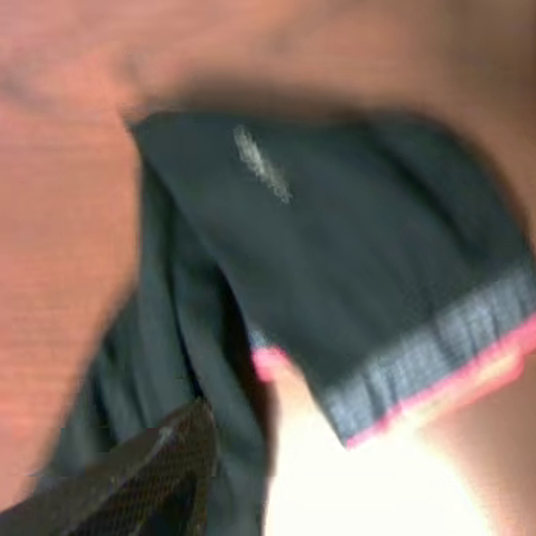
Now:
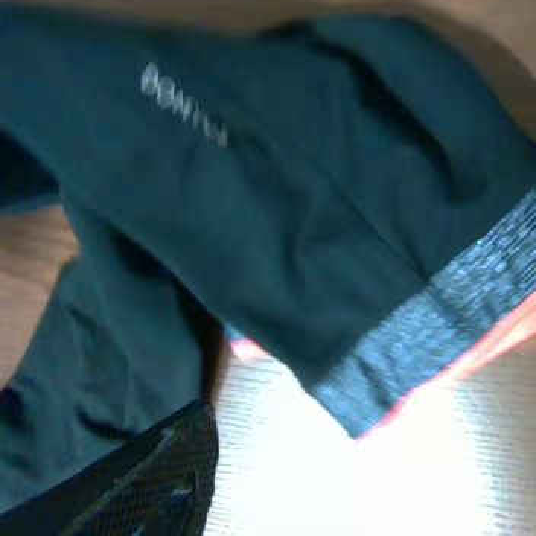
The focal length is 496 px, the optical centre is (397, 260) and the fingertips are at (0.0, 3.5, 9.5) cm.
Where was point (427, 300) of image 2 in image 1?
[429, 336]
